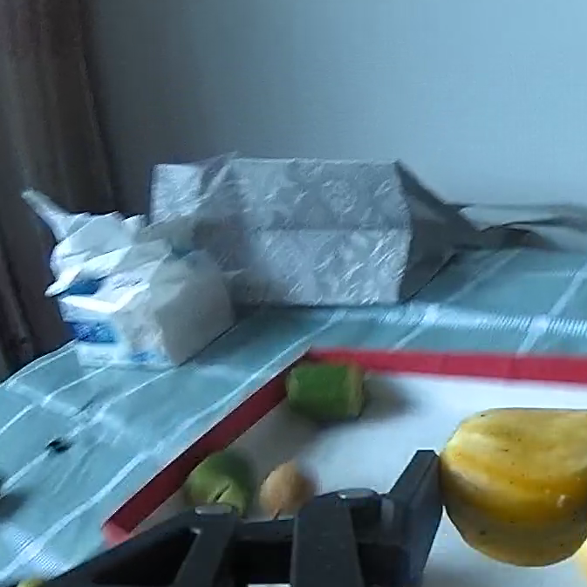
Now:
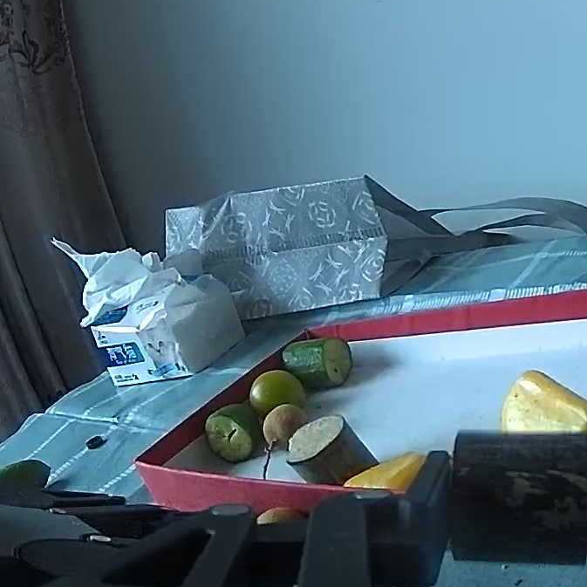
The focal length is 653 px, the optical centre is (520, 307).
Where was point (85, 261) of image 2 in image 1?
[61, 220]
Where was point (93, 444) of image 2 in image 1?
[56, 448]
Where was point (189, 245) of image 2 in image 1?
[180, 210]
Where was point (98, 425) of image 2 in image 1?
[62, 419]
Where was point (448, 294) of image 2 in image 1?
[478, 311]
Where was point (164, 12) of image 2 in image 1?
out of view
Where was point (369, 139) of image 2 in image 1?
[389, 105]
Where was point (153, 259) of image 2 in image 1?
[138, 224]
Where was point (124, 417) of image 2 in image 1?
[92, 413]
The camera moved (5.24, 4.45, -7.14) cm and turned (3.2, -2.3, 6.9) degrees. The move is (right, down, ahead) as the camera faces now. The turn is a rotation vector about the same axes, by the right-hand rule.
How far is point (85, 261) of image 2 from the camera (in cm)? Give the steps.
In image 1: (61, 220)
Lens distortion: too large to triangulate
Depth by eye ≈ 54.4 cm
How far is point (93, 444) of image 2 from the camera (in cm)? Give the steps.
In image 1: (56, 448)
Lens distortion: too large to triangulate
Depth by eye ≈ 43.5 cm
